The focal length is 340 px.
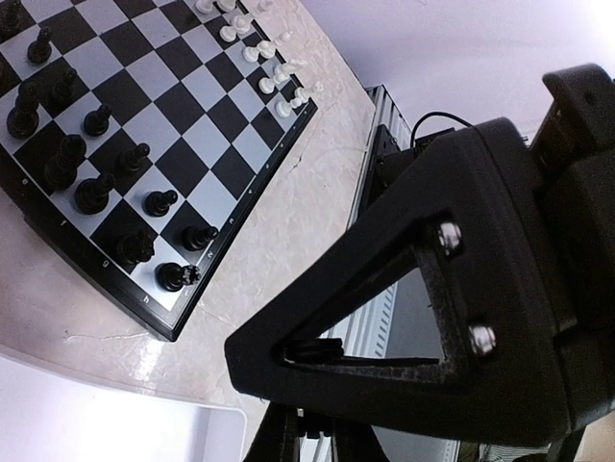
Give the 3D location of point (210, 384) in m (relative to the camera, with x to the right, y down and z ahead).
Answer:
(-0.068, 0.107, 0.214)

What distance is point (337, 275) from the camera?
0.272 feet

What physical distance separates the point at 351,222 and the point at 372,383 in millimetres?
332

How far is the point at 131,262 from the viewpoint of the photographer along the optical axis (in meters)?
0.167

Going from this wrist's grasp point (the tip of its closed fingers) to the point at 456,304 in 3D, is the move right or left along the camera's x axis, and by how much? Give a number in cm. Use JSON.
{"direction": "right", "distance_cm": 3.0}

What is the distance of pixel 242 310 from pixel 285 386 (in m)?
0.176

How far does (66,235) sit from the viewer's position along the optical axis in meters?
0.146

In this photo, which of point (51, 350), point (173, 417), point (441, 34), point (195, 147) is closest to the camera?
point (51, 350)

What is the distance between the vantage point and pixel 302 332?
0.088 meters

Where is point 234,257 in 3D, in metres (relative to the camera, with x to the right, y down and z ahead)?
(-0.056, 0.020, 0.255)

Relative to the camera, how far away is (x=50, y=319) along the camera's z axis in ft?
0.466

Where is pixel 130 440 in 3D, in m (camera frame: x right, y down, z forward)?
(-0.107, 0.125, 0.157)

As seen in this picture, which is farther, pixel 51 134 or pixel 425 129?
pixel 425 129

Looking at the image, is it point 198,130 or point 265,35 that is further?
point 265,35

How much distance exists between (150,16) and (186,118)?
9.1 centimetres

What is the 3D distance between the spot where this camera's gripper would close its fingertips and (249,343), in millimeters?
27

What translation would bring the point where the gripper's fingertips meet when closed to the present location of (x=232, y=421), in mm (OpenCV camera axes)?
(-51, 71, 98)

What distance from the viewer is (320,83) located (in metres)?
0.407

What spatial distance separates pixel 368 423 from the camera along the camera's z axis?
7.0 centimetres

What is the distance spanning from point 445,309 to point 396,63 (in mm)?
579

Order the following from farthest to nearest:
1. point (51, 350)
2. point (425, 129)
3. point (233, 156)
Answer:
1. point (425, 129)
2. point (233, 156)
3. point (51, 350)

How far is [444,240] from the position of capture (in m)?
0.070

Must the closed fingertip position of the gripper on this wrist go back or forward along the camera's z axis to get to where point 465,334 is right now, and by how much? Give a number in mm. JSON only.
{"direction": "back", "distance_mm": 30}

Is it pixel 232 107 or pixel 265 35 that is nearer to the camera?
pixel 232 107

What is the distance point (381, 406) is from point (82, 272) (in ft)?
0.540

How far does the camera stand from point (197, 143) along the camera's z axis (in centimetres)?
22.4
